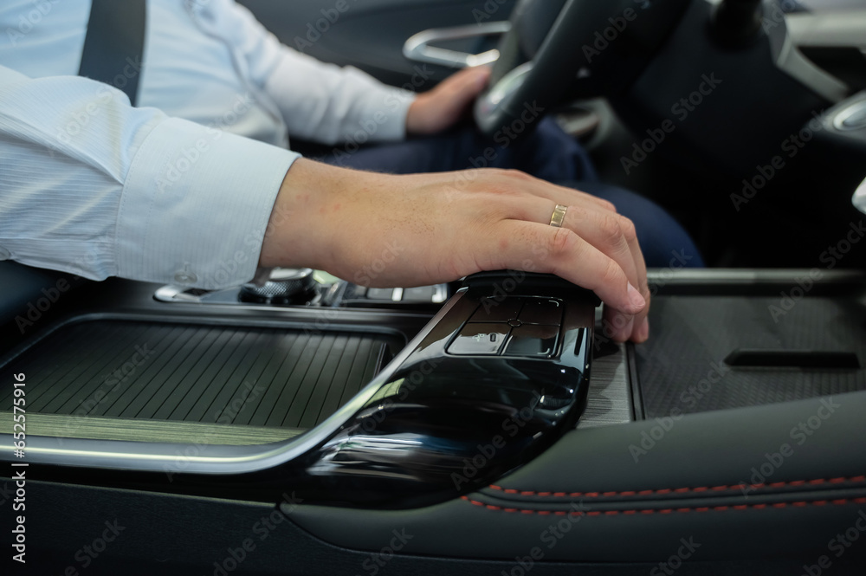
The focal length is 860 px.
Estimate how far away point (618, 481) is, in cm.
37.4
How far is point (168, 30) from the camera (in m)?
0.673
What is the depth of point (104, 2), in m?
0.552
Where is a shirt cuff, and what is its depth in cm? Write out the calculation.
Position in the image: (197, 205)
Edges: (133, 276), (255, 141)
Apparent size = √((255 − 133)² + (276 − 141)²) = 182 px
Actual size ≈ 9.5 cm
Depth = focal length × actual size ÷ apparent size = 860 × 9.5 ÷ 182 = 44.9 cm
